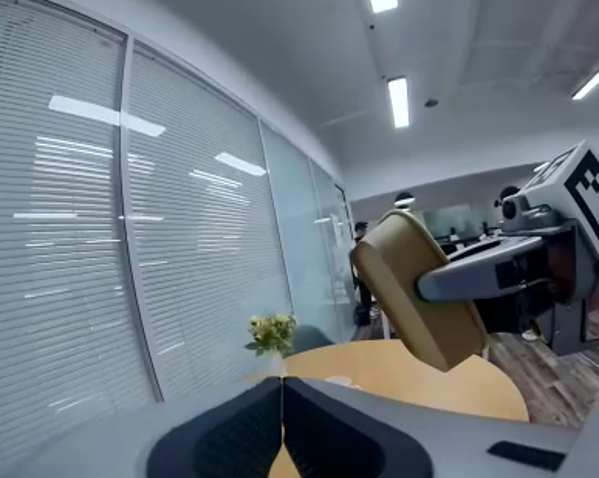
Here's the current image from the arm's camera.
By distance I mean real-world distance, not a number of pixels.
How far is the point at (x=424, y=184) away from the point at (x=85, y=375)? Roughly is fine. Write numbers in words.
four hundred ninety-six centimetres
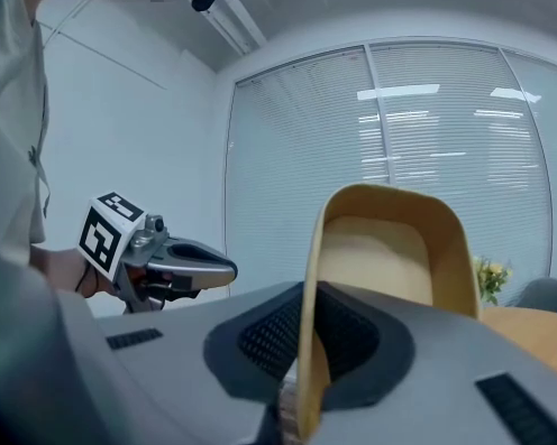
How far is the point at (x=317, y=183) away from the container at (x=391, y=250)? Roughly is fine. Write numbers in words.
eighty centimetres
